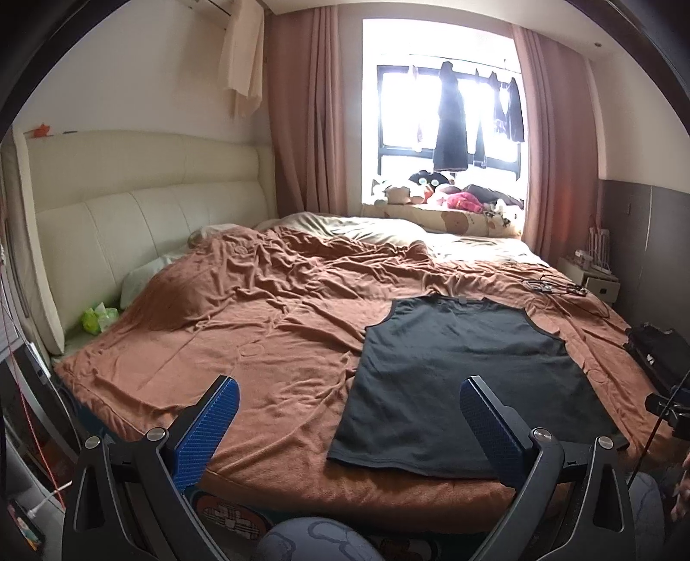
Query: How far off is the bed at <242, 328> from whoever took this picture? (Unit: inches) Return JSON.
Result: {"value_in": 23.5}
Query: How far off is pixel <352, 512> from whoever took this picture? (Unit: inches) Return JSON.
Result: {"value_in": 8.8}
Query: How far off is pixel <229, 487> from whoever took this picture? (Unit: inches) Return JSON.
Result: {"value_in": 9.3}
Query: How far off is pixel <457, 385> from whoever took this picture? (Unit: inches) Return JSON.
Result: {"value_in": 16.1}
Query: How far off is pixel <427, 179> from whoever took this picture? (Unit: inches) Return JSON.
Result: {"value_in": 82.6}
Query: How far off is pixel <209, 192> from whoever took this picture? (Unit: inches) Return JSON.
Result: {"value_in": 43.2}
